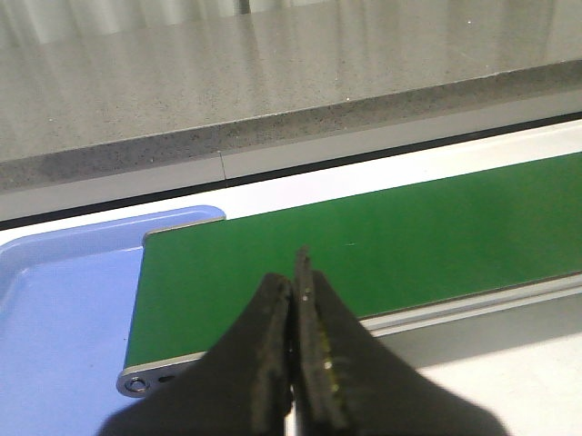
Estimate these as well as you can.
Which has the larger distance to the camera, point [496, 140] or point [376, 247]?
Point [496, 140] is the farther one.

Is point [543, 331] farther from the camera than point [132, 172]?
no

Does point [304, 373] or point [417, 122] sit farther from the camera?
It would be point [417, 122].

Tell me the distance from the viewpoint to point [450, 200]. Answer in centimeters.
Roughly 41.7cm.

